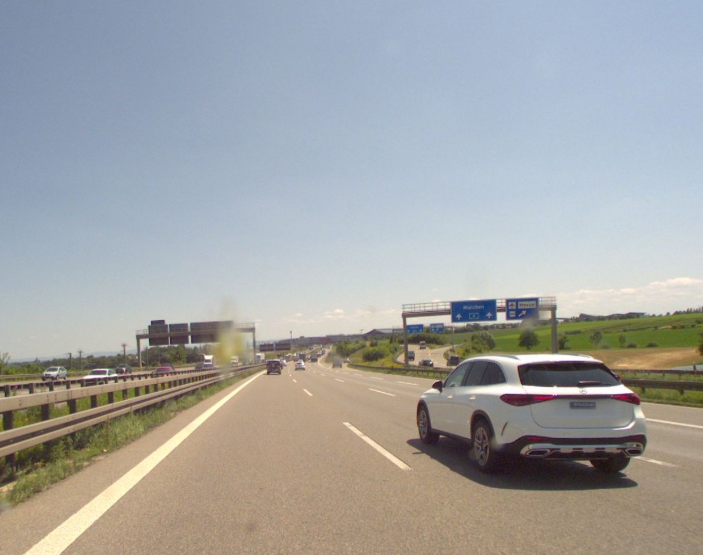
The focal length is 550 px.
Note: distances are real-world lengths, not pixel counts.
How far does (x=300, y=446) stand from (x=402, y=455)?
6.56ft

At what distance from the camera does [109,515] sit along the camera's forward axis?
508 cm

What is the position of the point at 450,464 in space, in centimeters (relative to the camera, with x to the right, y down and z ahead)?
(145, 280, 839)

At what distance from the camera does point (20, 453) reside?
25.5ft

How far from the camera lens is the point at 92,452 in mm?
8337

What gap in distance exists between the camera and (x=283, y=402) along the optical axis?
2161cm

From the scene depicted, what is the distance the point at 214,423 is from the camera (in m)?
13.6

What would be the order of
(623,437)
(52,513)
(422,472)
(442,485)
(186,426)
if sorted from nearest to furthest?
(52,513)
(623,437)
(442,485)
(422,472)
(186,426)

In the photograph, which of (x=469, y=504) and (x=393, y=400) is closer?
(x=469, y=504)

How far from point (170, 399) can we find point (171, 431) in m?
8.66

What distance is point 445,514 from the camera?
5.58 metres

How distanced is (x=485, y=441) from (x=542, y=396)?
5.15 feet

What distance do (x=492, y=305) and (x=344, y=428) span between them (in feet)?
191

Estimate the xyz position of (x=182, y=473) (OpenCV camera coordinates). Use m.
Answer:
(-2.42, 2.74, 7.31)

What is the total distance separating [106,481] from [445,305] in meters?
64.3

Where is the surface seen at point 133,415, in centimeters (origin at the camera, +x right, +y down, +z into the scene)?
(-527, 325, 1232)

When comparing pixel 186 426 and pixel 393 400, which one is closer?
pixel 186 426

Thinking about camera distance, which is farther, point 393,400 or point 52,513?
point 393,400

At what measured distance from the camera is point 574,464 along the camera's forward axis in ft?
19.3

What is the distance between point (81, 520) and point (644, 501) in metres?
5.94

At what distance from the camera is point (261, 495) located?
614cm

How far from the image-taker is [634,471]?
6.21 meters

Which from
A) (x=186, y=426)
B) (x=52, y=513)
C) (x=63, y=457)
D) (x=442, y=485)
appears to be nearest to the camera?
(x=52, y=513)
